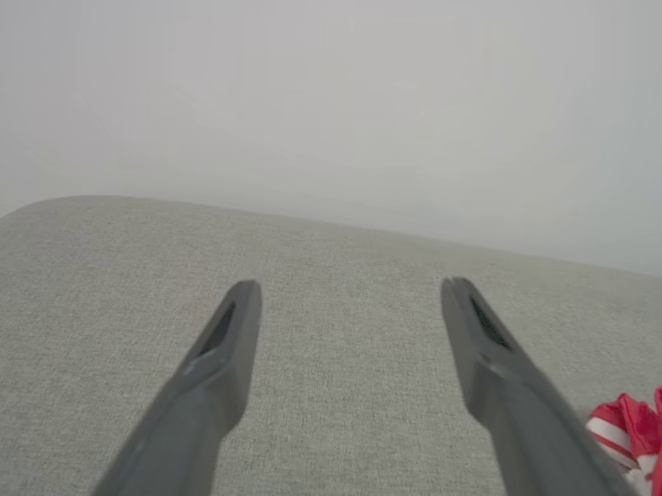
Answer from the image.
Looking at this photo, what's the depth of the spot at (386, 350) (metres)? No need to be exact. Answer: ~0.31 m
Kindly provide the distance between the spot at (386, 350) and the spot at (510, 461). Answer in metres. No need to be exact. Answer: ~0.24 m
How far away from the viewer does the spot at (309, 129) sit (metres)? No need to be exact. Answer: ~0.58 m
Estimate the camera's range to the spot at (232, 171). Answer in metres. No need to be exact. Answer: ~0.62 m
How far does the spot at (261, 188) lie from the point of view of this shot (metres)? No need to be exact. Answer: ~0.63 m
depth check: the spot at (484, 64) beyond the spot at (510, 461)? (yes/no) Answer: yes
